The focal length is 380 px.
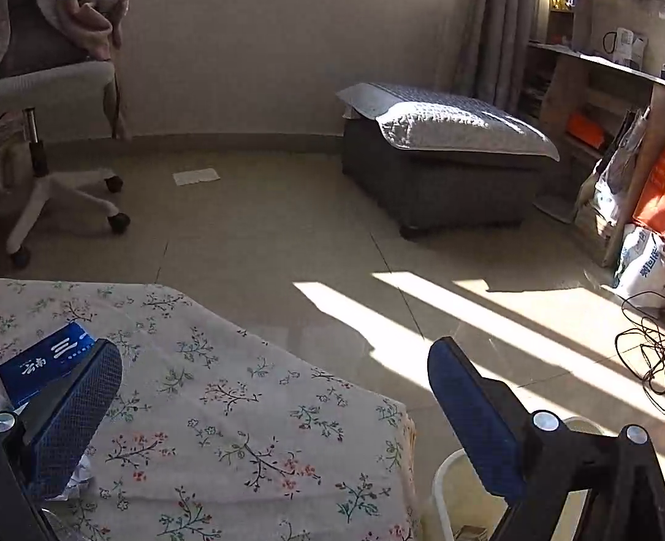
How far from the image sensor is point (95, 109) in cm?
133.8

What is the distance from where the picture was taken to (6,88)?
20.57 inches

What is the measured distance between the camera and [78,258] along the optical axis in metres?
0.831

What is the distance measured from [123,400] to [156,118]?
4.954 feet

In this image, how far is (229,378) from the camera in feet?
1.163

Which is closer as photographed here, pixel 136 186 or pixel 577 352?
pixel 577 352

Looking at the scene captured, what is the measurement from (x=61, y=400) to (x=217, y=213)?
43.29 inches

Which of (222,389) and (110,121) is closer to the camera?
(222,389)

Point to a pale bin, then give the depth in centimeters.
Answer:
(455,500), 35.5 centimeters

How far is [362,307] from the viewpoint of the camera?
2.768ft

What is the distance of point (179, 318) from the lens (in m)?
0.394

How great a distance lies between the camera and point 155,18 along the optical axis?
1.179m

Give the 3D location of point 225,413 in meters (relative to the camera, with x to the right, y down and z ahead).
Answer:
(-0.089, 0.126, 0.304)

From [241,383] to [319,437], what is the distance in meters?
0.100

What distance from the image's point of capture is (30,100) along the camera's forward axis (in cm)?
59.0

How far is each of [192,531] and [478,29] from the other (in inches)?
68.71

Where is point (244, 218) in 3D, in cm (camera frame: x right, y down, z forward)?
(-26.3, -15.4, 110.4)
